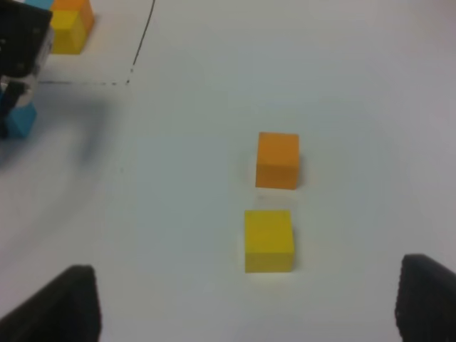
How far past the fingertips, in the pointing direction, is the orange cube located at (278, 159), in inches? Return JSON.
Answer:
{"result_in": 10.9}
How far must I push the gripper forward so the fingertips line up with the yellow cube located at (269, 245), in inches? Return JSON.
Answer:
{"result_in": 8.0}
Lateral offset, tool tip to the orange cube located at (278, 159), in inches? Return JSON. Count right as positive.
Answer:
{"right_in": 1.8}
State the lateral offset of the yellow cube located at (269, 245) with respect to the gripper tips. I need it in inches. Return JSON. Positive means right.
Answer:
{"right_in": 1.2}
